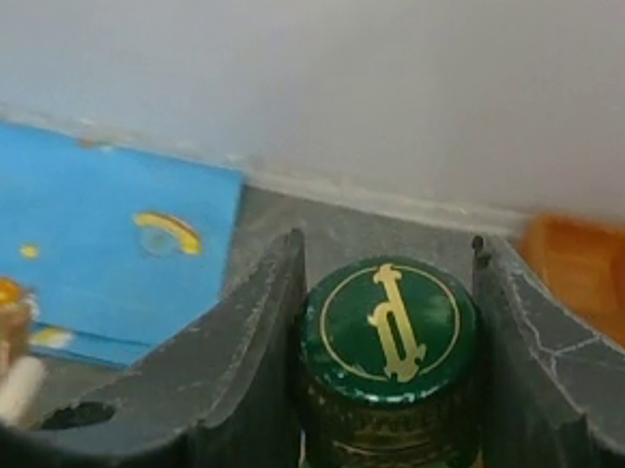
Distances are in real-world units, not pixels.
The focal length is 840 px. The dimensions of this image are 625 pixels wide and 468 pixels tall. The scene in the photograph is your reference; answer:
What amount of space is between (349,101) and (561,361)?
22.20 inches

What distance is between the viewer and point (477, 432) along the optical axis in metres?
0.124

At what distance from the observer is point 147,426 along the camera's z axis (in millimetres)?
75

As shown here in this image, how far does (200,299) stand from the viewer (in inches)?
24.72

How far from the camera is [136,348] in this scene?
1.948ft

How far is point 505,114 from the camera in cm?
63.5

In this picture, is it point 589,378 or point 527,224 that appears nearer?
point 589,378

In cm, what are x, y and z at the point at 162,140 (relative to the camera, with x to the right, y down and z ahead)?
(-12.0, -7.6, 69.1)

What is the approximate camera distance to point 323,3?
0.576 m

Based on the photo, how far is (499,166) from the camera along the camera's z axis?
2.226 feet

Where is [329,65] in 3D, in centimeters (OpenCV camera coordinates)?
(1.3, -12.5, 61.7)

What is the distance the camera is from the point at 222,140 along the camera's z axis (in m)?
0.684

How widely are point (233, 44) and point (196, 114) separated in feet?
0.257

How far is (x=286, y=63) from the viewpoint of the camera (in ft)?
2.032

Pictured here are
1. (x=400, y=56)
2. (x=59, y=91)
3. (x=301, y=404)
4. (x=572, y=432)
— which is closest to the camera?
(x=572, y=432)

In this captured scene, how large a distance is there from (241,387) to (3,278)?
0.553m

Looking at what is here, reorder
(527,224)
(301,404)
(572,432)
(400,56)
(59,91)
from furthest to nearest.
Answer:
1. (527,224)
2. (59,91)
3. (400,56)
4. (301,404)
5. (572,432)

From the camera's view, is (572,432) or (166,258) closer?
(572,432)

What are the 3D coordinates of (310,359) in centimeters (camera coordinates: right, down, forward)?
(0.0, 1.7, 11.8)

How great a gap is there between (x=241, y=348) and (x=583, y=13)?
1.727ft

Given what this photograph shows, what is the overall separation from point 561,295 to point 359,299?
0.597 meters

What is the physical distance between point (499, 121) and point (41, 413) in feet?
1.256

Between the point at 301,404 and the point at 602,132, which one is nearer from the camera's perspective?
the point at 301,404
